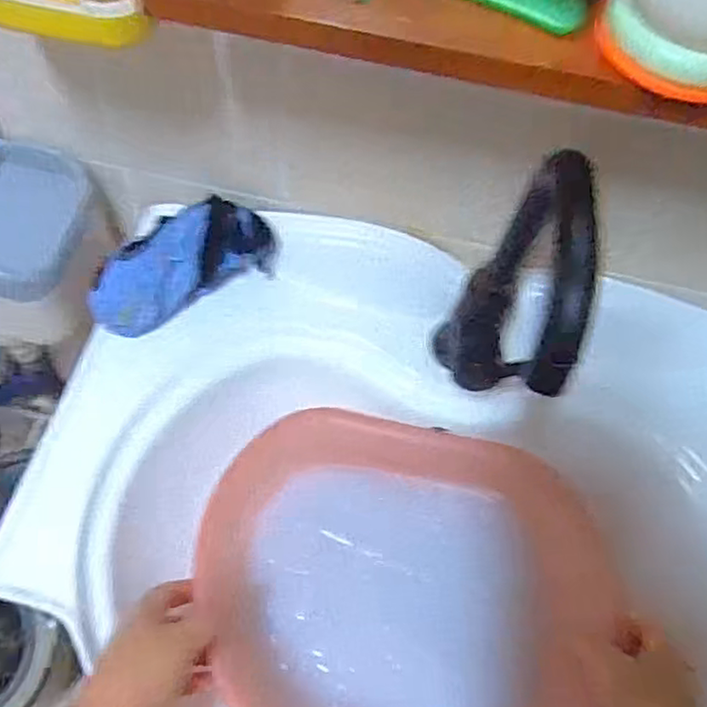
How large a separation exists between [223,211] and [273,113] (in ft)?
0.329

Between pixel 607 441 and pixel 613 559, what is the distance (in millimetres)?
97

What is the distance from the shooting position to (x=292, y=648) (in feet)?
1.764

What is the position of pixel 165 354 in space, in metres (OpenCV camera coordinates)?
(-0.170, 0.001, 0.591)

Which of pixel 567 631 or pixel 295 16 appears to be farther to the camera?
pixel 567 631

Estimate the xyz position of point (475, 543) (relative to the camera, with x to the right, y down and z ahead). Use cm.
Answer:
(10.7, 16.8, 58.6)

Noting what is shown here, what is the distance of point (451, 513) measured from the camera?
601 mm

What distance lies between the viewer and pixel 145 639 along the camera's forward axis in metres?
0.388

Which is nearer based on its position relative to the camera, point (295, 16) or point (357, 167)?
point (295, 16)

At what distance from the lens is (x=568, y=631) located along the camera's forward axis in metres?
0.535

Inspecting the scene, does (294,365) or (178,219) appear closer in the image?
(178,219)

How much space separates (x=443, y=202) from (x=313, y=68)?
159 mm

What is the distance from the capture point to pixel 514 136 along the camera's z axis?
56.6cm

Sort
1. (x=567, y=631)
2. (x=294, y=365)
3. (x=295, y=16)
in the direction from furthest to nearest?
(x=294, y=365)
(x=567, y=631)
(x=295, y=16)

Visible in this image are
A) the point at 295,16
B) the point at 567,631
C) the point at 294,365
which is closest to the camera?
the point at 295,16

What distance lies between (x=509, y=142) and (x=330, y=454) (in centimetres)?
31.2

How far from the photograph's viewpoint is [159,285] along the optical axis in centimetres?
55.3

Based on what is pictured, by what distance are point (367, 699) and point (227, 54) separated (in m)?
0.511

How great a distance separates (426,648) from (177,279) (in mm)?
375

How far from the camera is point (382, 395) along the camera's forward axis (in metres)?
0.617

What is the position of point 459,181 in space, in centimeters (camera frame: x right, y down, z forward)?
(9.1, -14.9, 58.4)

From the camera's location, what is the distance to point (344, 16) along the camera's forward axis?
0.339 meters

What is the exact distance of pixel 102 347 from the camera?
0.562m
